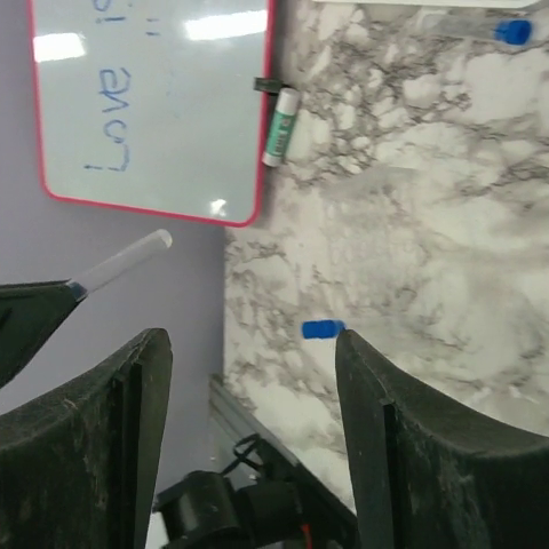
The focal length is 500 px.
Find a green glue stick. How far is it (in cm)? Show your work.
Location: (288, 100)
Endpoints: (271, 166), (292, 88)
Apparent size = √((292 - 271)² + (166 - 88)²) = 81 px
Actual size ≈ 8.3 cm
Distance = focal length · actual size / apparent size = 500 · 8.3 / 81 = 51.2 cm
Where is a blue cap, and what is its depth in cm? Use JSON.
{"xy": [514, 31], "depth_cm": 27.5}
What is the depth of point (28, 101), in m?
0.626
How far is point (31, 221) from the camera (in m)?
0.651
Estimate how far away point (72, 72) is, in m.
0.583
